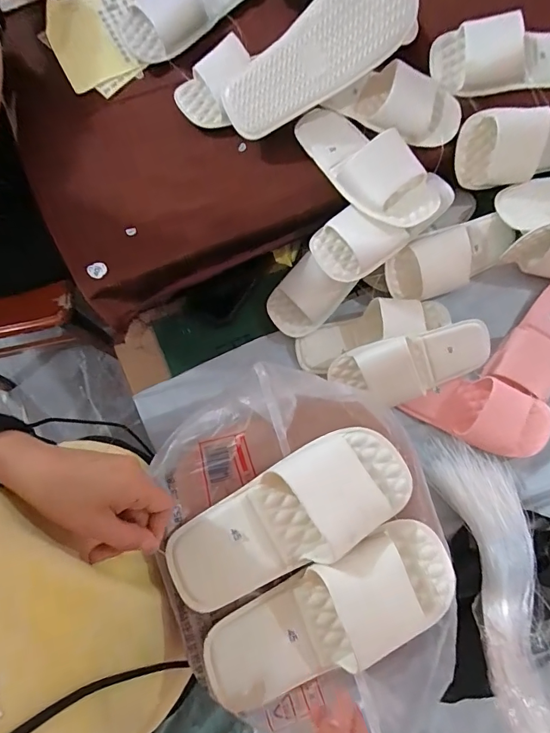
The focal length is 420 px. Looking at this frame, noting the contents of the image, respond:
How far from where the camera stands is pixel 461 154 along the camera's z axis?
24.65 inches

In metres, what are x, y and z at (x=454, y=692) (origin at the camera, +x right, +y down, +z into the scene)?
(0.237, 0.432, 0.508)

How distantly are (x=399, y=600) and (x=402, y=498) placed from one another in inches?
3.49

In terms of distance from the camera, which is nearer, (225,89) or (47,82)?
(225,89)

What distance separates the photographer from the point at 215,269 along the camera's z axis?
624 millimetres

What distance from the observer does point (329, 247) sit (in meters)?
0.61

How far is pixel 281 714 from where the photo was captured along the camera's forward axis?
0.33 meters

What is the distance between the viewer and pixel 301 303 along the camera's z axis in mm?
626

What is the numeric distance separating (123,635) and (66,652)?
6.0 centimetres

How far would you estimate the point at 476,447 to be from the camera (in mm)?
591

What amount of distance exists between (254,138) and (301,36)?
0.427 feet

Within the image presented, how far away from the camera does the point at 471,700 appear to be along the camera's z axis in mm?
503

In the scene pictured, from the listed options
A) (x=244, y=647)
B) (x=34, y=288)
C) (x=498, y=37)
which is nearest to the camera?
(x=244, y=647)

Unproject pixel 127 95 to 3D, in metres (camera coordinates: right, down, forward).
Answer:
(-0.219, -0.395, 0.654)

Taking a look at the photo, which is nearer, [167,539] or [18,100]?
[167,539]

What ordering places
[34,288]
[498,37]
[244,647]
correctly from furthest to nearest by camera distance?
[34,288] > [498,37] > [244,647]

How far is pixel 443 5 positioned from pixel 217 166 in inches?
21.58

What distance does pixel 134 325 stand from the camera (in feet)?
2.20

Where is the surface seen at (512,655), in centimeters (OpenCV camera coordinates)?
(27.1, 33.2, 44.3)

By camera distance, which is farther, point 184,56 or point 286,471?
point 184,56

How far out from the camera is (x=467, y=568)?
1.697ft

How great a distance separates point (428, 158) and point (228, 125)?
0.29 meters

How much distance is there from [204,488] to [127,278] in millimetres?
339
